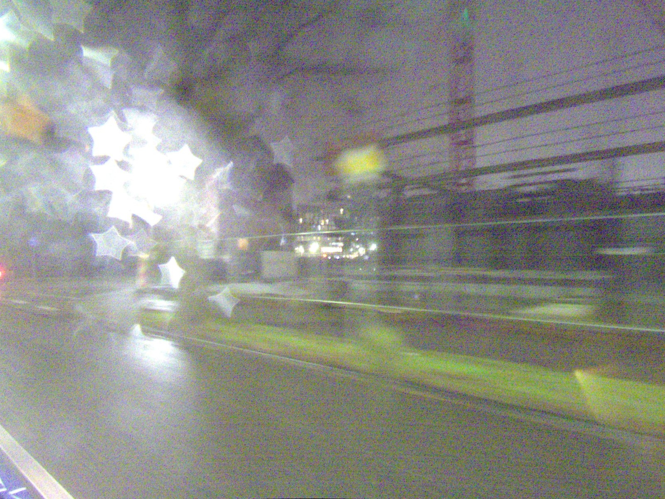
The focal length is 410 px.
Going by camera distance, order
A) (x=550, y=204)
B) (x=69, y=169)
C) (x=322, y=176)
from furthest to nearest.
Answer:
1. (x=69, y=169)
2. (x=322, y=176)
3. (x=550, y=204)

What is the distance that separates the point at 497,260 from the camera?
17674 mm

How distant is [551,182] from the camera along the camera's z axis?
1779 cm

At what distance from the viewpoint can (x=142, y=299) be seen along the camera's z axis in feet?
47.2

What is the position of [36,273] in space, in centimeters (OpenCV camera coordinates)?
(-2400, 191, 3252)

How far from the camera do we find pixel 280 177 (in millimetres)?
41570

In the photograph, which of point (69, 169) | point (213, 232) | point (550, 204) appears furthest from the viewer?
point (69, 169)

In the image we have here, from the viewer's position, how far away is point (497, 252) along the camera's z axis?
58.1 feet

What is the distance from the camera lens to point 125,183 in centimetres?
5064

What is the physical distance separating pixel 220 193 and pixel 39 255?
574 inches

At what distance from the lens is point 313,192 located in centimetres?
2172

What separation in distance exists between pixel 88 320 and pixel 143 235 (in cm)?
3633

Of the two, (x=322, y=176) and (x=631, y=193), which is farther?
(x=322, y=176)

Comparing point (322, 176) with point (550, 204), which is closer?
point (550, 204)

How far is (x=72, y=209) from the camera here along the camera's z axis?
31701mm

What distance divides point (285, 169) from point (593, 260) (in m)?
31.1

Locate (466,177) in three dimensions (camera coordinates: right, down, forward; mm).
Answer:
(5630, -2948, 17730)

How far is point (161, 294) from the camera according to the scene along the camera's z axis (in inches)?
626

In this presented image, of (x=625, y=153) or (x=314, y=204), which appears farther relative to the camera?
(x=314, y=204)

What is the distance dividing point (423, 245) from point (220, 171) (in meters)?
22.2

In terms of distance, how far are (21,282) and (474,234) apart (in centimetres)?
3024

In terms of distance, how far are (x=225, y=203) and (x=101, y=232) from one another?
10.4 m

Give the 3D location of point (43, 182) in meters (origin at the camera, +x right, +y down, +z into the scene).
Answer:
(-28.73, -6.46, 39.85)
